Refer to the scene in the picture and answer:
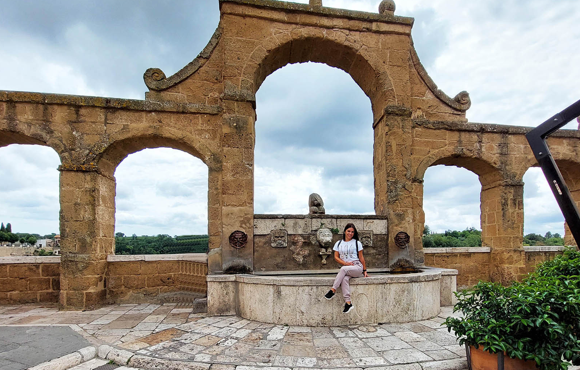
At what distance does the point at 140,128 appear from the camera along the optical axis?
5695mm

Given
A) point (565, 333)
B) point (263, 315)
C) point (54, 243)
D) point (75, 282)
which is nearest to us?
point (565, 333)

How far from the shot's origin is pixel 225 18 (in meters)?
6.09

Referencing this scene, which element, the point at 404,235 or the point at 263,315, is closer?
the point at 263,315

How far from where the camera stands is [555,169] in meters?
2.23

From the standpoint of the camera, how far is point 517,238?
22.9ft

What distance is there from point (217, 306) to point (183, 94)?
441 cm

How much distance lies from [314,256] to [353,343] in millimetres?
2349

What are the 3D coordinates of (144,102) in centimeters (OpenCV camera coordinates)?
(-299, -166, 575)

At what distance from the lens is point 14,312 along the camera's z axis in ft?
16.0

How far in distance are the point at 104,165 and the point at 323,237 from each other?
4.74m

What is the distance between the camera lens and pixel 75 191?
5.37 metres

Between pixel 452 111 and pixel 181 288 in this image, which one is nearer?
pixel 181 288

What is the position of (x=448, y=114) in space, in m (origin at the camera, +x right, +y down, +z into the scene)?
(3.89, -1.71, 7.05)

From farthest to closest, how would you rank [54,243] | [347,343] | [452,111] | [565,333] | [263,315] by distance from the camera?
1. [54,243]
2. [452,111]
3. [263,315]
4. [347,343]
5. [565,333]

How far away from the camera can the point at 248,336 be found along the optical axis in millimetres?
3667

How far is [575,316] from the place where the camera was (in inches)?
94.4

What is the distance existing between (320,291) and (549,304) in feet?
8.33

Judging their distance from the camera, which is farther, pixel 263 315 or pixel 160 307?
pixel 160 307

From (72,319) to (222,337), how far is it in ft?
9.21

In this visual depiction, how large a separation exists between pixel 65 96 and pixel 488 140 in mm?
9433

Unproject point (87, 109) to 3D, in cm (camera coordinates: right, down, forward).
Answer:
(-403, -148, 556)

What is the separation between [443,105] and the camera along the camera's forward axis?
7078mm
